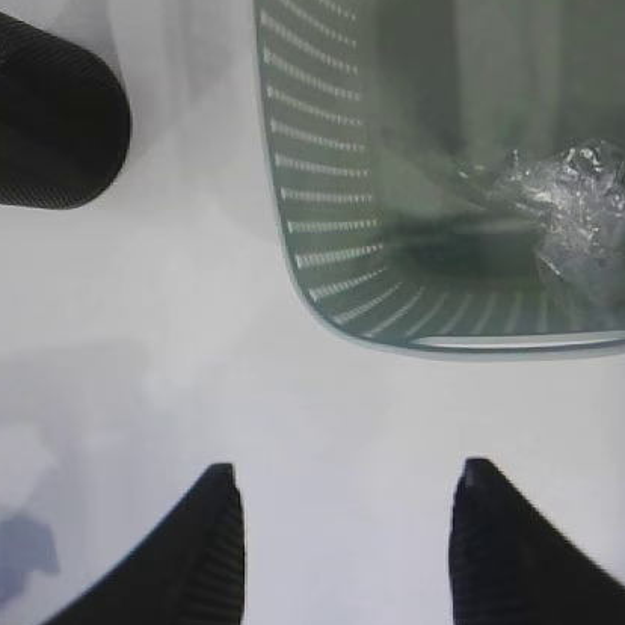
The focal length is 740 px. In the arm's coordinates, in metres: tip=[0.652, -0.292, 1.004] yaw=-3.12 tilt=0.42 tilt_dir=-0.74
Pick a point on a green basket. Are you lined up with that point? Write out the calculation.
Green basket: at (319, 278)
Going straight down, the gripper lands at: (446, 361)
Offset right in the image ≈ -0.047 m
Offset up in the image ≈ 0.022 m
Image right, in the arm's axes = (cos(yaw), sin(yaw)) = (cos(-3.12), sin(-3.12)) = (-1.000, -0.022)
Image up, in the arm's axes = (-sin(yaw), cos(yaw)) = (0.022, -1.000)
Move = offset right · image right + offset up · image up = -0.047 · (-1.000, -0.022) + 0.022 · (0.022, -1.000) = (0.047, -0.021) m
Goal = tip + move = (0.652, -0.292) + (0.047, -0.021) = (0.699, -0.313) m
Length of the move = √(0.047² + (-0.021)²) = 0.051 m
Lined up (within 0.02 m)? 0.051 ≥ 0.02, so no
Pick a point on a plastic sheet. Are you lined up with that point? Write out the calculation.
Plastic sheet: at (588, 209)
Going straight down, the gripper lands at: (446, 361)
Offset right in the image ≈ 0.040 m
Offset up in the image ≈ 0.045 m
Image right, in the arm's axes = (cos(yaw), sin(yaw)) = (cos(-3.12), sin(-3.12)) = (-1.000, -0.022)
Image up, in the arm's axes = (-sin(yaw), cos(yaw)) = (0.022, -1.000)
Move = offset right · image right + offset up · image up = 0.040 · (-1.000, -0.022) + 0.045 · (0.022, -1.000) = (-0.039, -0.046) m
Goal = tip + move = (0.652, -0.292) + (-0.039, -0.046) = (0.613, -0.338) m
Length of the move = √((-0.039)² + (-0.046)²) = 0.060 m
Lined up (within 0.02 m)? 0.060 ≥ 0.02, so no
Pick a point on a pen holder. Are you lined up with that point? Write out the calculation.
Pen holder: at (2, 107)
Going straight down, the gripper lands at: (446, 361)
Offset right in the image ≈ -0.169 m
Offset up in the image ≈ 0.084 m
Image right, in the arm's axes = (cos(yaw), sin(yaw)) = (cos(-3.12), sin(-3.12)) = (-1.000, -0.022)
Image up, in the arm's axes = (-sin(yaw), cos(yaw)) = (0.022, -1.000)
Move = offset right · image right + offset up · image up = -0.169 · (-1.000, -0.022) + 0.084 · (0.022, -1.000) = (0.171, -0.080) m
Goal = tip + move = (0.652, -0.292) + (0.171, -0.080) = (0.823, -0.372) m
Length of the move = √(0.171² + (-0.080)²) = 0.189 m
Lined up (within 0.02 m)? 0.189 ≥ 0.02, so no
